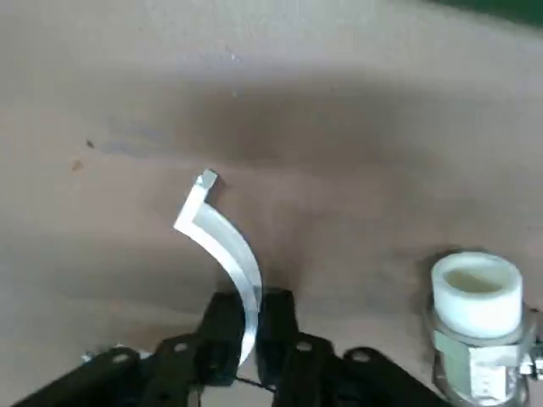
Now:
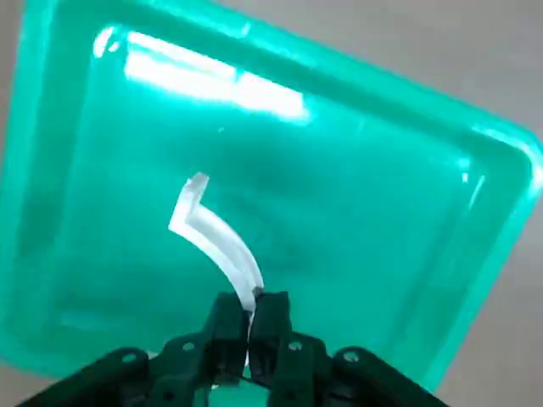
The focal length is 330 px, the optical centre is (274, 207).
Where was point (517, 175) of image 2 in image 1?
out of view
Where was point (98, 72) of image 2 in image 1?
out of view
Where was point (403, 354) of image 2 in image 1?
out of view
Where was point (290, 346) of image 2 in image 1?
on the gripper
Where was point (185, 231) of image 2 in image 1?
moved
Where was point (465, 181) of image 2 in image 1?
out of view
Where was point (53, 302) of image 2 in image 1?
out of view
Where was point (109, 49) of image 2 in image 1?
out of view
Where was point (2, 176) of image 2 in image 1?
out of view
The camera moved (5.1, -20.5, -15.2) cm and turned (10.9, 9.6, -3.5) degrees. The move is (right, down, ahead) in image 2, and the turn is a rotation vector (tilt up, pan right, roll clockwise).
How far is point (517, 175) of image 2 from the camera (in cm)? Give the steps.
Match in image 1: out of view, so can't triangulate
Depth by eye ≈ 22.4 cm
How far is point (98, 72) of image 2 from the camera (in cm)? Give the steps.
Match in image 1: out of view, so can't triangulate
Depth by eye ≈ 20.7 cm
